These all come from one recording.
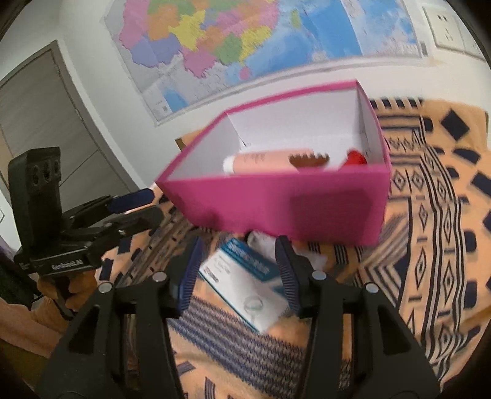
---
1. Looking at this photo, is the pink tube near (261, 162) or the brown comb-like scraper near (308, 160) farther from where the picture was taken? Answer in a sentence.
The pink tube is farther.
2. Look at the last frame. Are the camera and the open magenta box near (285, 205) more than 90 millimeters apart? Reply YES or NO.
YES
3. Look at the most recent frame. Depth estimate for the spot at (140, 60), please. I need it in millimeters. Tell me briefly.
About 505 millimeters from the camera.
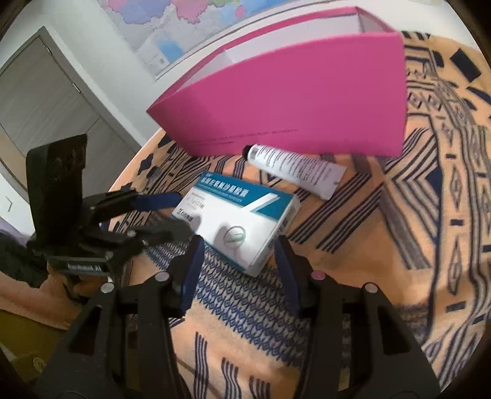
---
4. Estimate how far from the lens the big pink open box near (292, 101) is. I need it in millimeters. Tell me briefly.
Somewhere near 131 millimeters.
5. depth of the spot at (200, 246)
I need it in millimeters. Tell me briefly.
Depth: 109 millimeters.
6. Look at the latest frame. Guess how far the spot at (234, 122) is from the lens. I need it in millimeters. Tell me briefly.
183 millimeters from the camera.
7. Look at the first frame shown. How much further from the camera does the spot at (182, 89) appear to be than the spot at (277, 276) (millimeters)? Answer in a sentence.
The spot at (182, 89) is 358 millimeters farther back.
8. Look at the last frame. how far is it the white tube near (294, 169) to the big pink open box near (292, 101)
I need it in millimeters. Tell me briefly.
Roughly 56 millimeters.
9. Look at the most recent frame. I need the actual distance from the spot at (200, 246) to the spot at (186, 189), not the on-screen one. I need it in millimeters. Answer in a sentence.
It comes to 149 millimeters.
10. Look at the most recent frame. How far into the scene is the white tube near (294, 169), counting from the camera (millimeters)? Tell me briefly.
Estimated at 153 millimeters.
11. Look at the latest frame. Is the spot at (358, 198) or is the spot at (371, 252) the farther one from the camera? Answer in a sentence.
The spot at (358, 198) is further.
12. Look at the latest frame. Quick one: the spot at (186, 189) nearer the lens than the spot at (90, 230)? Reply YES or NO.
NO
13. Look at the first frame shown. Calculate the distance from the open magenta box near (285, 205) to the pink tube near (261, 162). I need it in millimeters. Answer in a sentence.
They're about 165 millimeters apart.
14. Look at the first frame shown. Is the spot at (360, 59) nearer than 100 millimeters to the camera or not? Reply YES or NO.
NO
